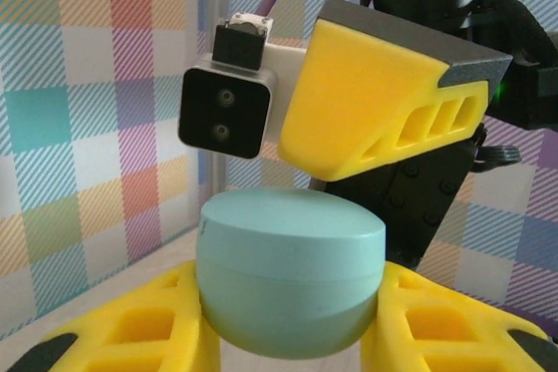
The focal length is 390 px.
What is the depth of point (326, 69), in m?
0.089
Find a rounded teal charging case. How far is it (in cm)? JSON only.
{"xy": [289, 259], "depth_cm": 6.3}
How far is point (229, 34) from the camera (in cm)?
17.6
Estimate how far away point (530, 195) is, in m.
0.647
